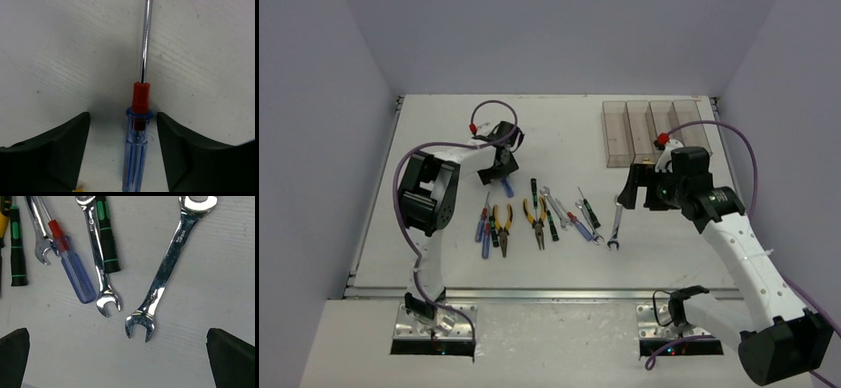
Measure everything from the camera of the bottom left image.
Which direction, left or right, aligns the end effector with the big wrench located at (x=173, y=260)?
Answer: Hmm, right.
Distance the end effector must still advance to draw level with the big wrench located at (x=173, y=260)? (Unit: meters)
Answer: That'd be 0.146 meters.
